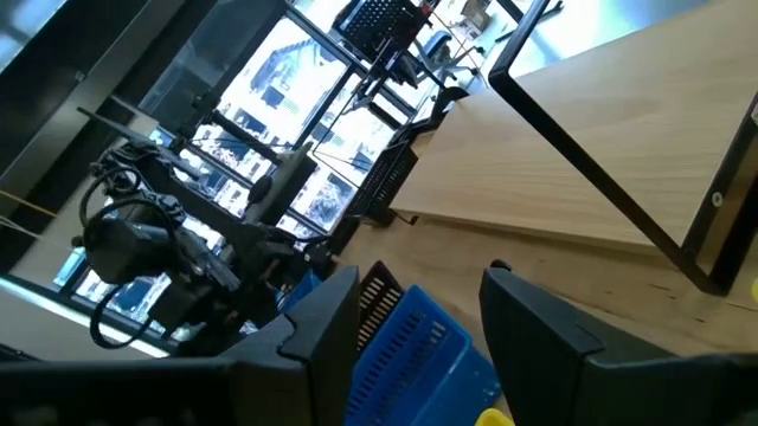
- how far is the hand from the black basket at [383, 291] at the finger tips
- Around 34.3 centimetres
